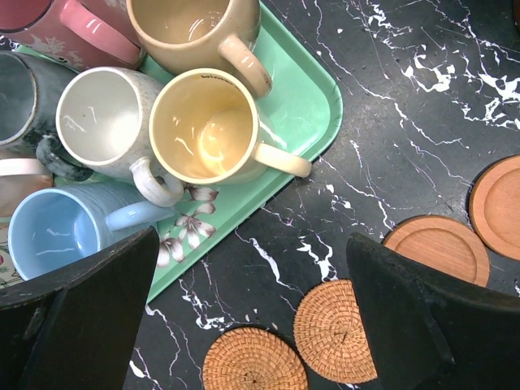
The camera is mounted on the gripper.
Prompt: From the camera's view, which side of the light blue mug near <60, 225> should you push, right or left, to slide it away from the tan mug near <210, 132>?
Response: right

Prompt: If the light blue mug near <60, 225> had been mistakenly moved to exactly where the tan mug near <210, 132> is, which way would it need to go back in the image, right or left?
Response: left

